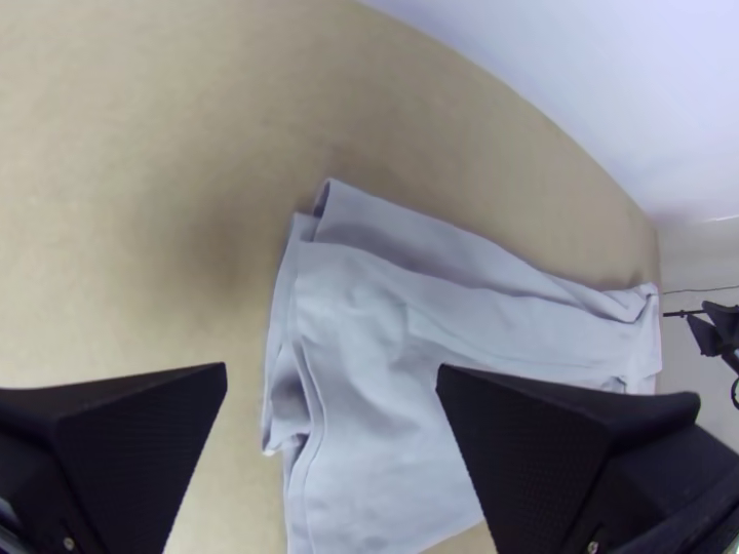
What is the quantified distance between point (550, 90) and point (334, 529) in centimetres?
44.9

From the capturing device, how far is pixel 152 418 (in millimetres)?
58

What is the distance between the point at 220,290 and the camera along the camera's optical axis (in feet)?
0.478

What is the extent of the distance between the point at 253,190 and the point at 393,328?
9.6 centimetres

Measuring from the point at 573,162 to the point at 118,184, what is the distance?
455mm

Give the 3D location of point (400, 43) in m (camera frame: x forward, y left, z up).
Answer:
(0.227, -0.028, 0.177)

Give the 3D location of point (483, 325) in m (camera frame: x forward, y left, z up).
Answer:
(0.211, -0.071, -0.030)

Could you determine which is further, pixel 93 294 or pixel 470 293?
pixel 470 293

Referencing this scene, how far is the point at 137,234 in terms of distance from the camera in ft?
0.416

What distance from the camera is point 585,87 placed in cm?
30.7

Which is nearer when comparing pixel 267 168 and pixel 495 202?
pixel 267 168

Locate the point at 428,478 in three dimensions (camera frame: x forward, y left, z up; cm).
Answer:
(19.7, -4.0, -12.7)

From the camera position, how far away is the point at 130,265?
0.125 meters

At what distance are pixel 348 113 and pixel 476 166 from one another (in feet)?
0.367

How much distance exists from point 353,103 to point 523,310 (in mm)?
179

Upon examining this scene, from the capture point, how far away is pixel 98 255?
0.116 meters

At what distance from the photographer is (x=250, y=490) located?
142mm

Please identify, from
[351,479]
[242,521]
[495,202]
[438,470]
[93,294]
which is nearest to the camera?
[93,294]

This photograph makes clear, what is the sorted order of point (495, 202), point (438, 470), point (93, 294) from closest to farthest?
point (93, 294) → point (438, 470) → point (495, 202)

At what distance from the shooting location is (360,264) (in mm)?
173

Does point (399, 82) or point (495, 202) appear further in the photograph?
point (495, 202)

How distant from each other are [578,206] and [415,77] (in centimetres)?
25.7

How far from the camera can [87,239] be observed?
11.4 centimetres
